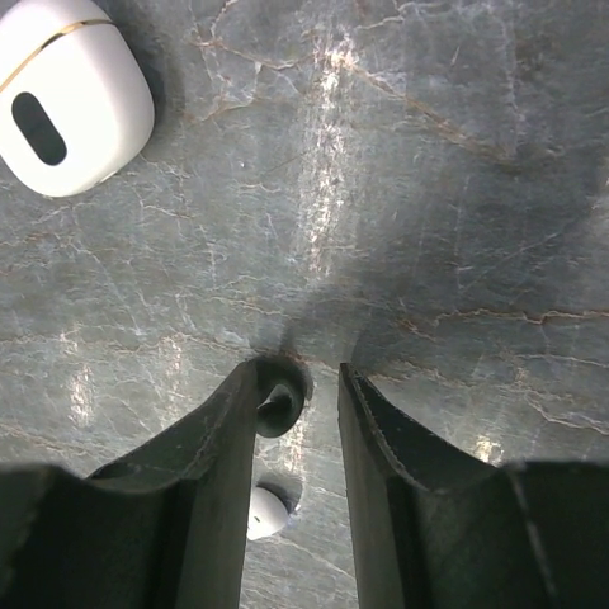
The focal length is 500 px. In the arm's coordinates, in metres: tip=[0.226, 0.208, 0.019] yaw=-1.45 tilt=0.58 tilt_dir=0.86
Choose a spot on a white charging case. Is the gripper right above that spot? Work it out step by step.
White charging case: pixel (60, 95)
Going straight down, the gripper lands at: (311, 358)
Gap right in the picture ~ -0.057 m
Gap up in the picture ~ 0.077 m
Picture right, in the arm's axes = (cos(yaw), sin(yaw)) = (cos(-1.45), sin(-1.45)) = (0.121, -0.993)
Picture up, in the arm's axes = (-sin(yaw), cos(yaw)) = (0.993, 0.121)
Move = gap right * picture right + gap up * picture up = -0.057 * (0.121, -0.993) + 0.077 * (0.993, 0.121) = (0.070, 0.066) m
New position = tip + move = (0.226, 0.208) + (0.070, 0.066) = (0.296, 0.274) m
Length of the move = sqrt(0.070**2 + 0.066**2) = 0.096 m
Lined up (within 0.02 m)? 0.096 >= 0.02, so no
